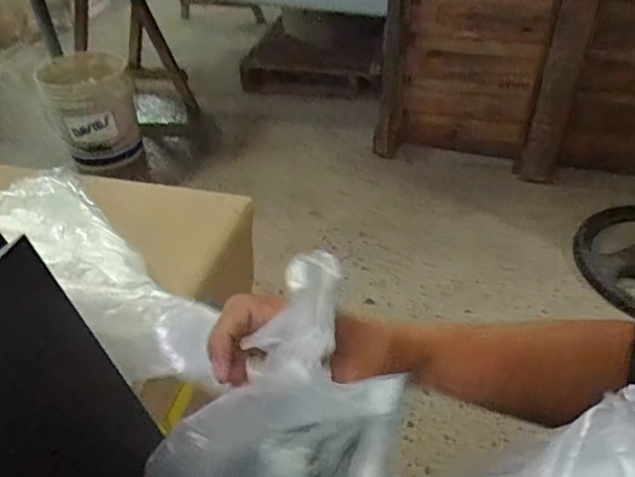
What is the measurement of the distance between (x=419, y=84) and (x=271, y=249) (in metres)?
0.780

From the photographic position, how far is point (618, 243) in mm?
1378

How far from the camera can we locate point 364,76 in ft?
6.797

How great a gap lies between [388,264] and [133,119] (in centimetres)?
104.8

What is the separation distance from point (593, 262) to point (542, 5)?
30.20 inches

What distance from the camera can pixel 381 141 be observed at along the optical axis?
190.3 centimetres

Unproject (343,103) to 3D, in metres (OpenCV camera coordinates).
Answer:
(0.099, -0.519, 1.966)

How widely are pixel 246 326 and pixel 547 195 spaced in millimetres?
1566

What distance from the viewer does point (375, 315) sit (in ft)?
4.300

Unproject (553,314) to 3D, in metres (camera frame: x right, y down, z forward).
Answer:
(0.600, 0.194, 1.290)

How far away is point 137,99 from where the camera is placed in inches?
82.67

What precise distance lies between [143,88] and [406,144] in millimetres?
1128

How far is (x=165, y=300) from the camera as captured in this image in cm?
31.2

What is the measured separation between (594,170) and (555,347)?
1.653m

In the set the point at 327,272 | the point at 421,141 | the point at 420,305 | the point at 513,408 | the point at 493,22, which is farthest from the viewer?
the point at 421,141

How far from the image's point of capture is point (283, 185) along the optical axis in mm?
1750

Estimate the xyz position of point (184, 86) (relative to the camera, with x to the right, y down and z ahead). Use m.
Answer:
(-0.550, -0.629, 2.122)

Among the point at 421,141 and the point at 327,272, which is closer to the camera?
the point at 327,272

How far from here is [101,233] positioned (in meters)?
0.480

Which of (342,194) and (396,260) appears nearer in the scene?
(396,260)

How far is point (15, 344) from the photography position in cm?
34.3

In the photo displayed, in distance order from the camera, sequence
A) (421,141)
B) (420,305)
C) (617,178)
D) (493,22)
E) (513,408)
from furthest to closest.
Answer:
(421,141)
(617,178)
(493,22)
(420,305)
(513,408)

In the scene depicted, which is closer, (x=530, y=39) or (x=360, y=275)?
(x=360, y=275)
